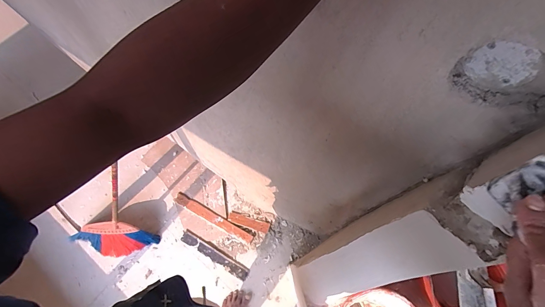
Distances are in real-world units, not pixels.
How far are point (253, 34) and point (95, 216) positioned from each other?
1.507m

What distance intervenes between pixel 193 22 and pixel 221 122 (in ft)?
1.803

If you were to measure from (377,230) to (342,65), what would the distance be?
0.921 feet

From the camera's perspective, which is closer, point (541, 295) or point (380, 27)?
point (541, 295)

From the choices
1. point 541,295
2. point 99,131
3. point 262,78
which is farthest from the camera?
point 262,78

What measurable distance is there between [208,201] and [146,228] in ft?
1.042

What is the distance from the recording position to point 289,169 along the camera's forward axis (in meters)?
0.795

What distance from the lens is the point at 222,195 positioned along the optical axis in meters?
1.421

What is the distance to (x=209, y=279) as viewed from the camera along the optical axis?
4.224ft

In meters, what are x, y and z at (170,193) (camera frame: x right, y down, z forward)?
(-0.497, 0.193, 1.435)

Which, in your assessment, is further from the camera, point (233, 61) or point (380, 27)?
point (380, 27)

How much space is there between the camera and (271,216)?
138.8cm

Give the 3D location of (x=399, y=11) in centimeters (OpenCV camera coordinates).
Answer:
(12.0, -13.4, 28.0)

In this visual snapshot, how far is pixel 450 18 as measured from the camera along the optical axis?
0.852 ft

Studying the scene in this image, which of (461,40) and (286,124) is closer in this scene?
(461,40)

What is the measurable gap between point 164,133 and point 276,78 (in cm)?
25.1

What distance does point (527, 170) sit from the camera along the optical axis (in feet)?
0.714

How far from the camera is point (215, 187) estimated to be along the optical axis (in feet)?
4.697

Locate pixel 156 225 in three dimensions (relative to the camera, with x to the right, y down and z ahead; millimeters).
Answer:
(-550, 339, 1401)

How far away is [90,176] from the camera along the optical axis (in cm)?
22.9

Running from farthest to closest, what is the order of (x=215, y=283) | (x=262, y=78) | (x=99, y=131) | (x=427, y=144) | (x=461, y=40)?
1. (x=215, y=283)
2. (x=262, y=78)
3. (x=427, y=144)
4. (x=461, y=40)
5. (x=99, y=131)

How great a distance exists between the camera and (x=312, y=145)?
24.49 inches

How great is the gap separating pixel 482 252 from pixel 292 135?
14.74 inches
